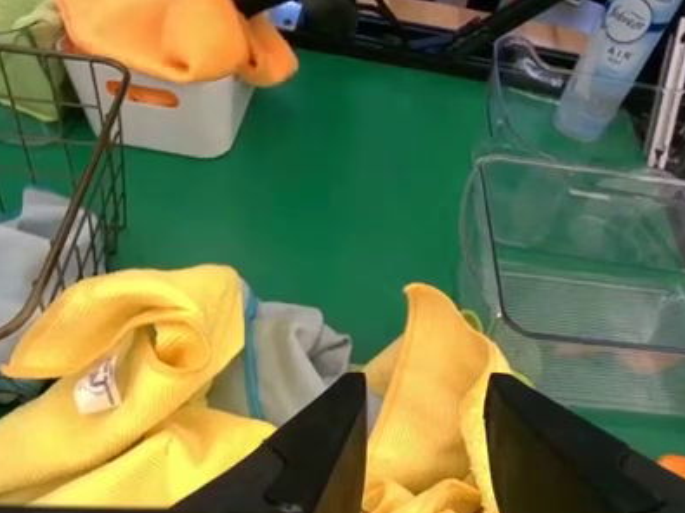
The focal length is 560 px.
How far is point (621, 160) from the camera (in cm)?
59.4
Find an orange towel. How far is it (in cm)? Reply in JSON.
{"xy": [172, 28], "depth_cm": 42.7}
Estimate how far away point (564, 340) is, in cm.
30.3
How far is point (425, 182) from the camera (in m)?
0.525
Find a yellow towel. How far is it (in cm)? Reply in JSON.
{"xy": [144, 321], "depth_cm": 26.5}
